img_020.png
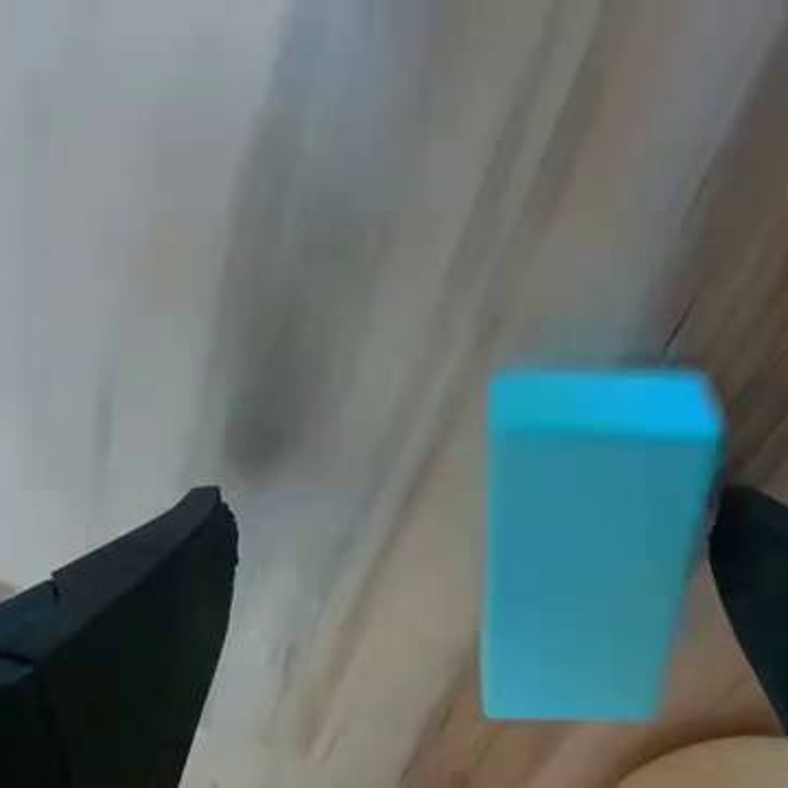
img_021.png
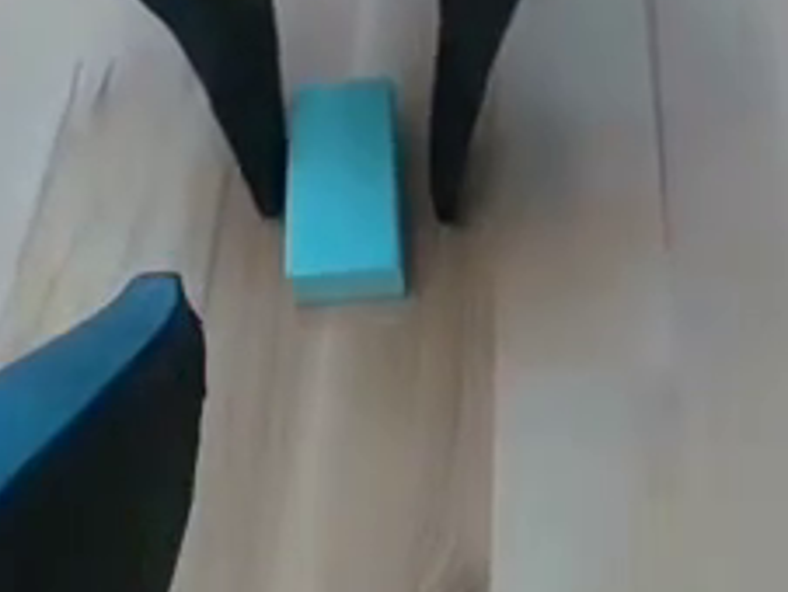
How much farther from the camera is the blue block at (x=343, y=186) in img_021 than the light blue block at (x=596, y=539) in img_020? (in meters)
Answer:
0.201 metres
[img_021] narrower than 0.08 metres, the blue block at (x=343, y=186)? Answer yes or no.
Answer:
yes
